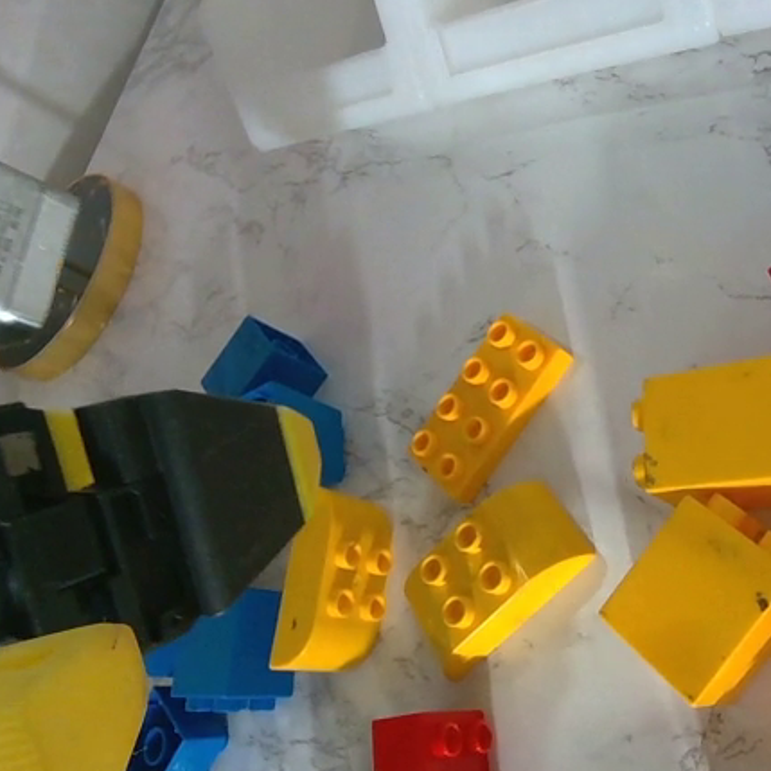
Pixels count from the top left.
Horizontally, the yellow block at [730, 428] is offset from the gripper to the right.
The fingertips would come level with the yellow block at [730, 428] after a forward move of 0.09 m.
